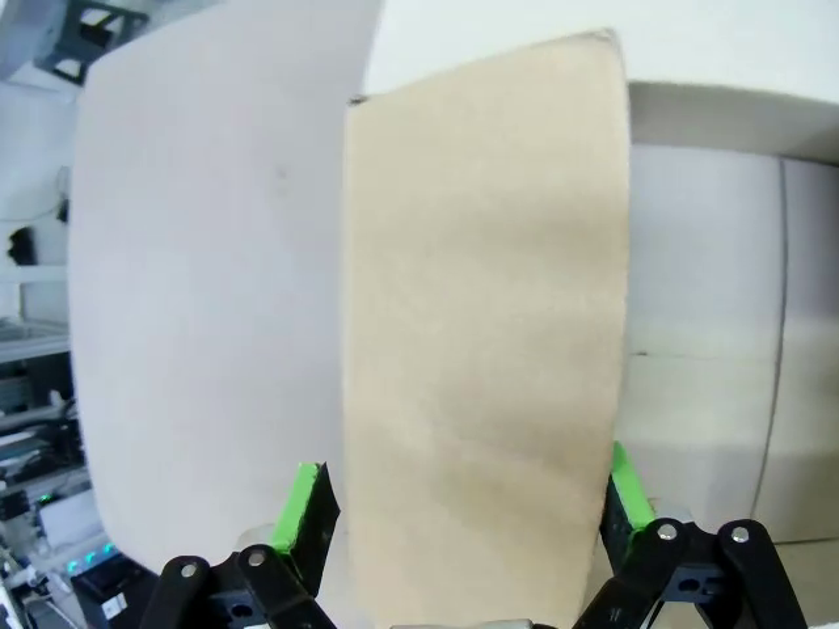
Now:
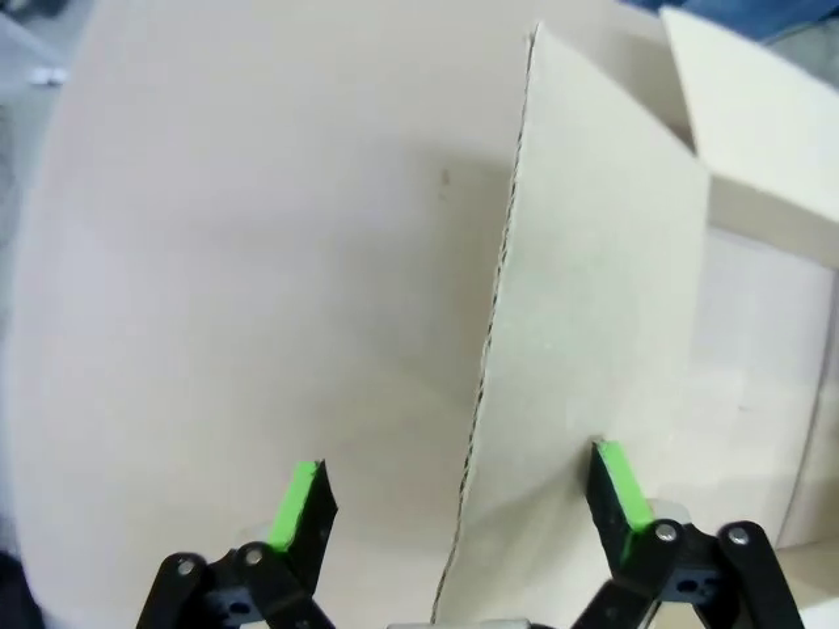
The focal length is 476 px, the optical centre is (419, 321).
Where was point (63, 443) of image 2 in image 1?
[102, 411]
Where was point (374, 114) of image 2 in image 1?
[236, 137]
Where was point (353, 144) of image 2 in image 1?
[225, 164]
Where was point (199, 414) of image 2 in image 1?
[166, 379]
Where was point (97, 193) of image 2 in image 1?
[101, 235]
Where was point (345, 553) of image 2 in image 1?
[262, 487]
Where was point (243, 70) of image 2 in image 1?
[163, 129]
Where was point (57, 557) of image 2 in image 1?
[107, 499]
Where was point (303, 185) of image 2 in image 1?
[201, 203]
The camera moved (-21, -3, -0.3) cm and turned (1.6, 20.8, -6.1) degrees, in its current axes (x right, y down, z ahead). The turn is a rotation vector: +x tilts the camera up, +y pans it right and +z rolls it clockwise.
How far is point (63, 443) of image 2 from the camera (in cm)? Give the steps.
In image 1: (102, 411)
Lens distortion: too large to triangulate
Estimated depth ≈ 27.7 cm
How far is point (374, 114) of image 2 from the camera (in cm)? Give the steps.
In image 1: (236, 137)
Lens distortion: too large to triangulate
Estimated depth ≈ 27.3 cm
